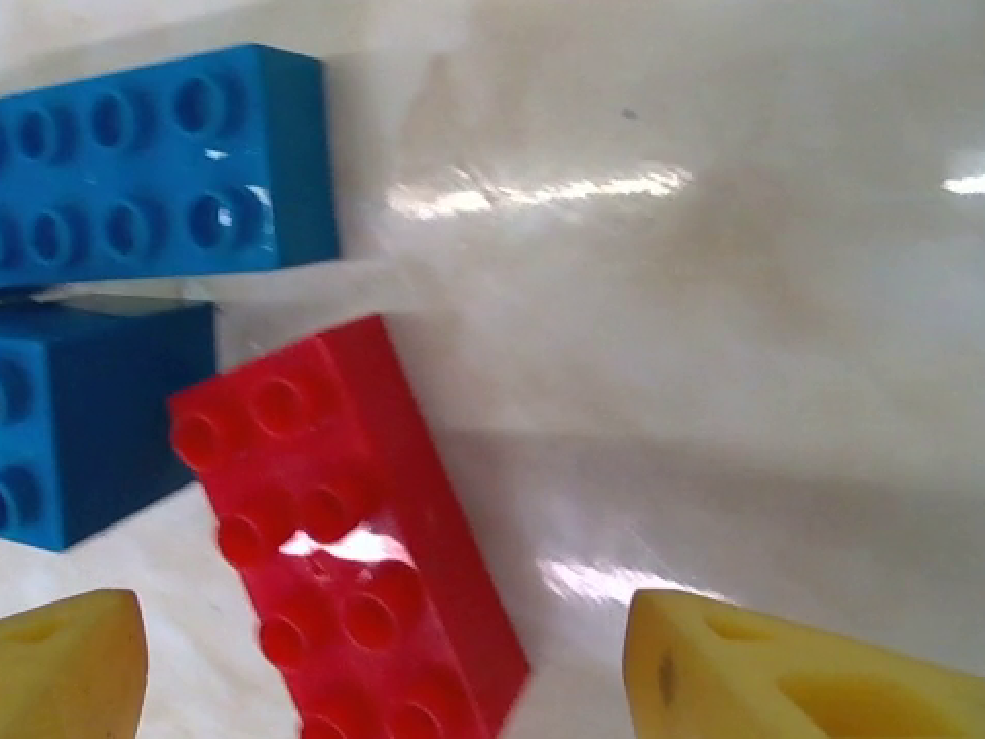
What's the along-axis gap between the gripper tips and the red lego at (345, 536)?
0.9 inches
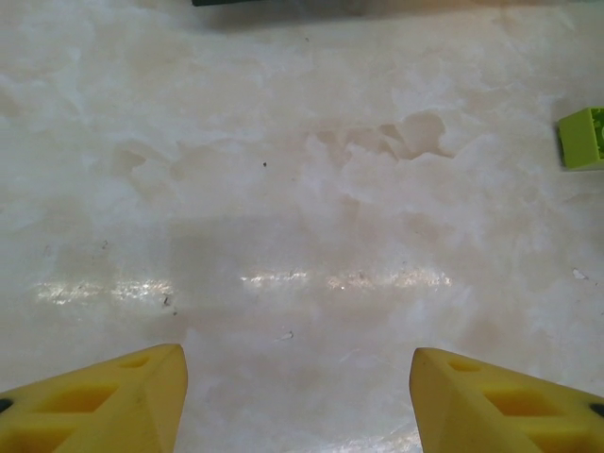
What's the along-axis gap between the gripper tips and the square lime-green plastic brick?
5.9 inches
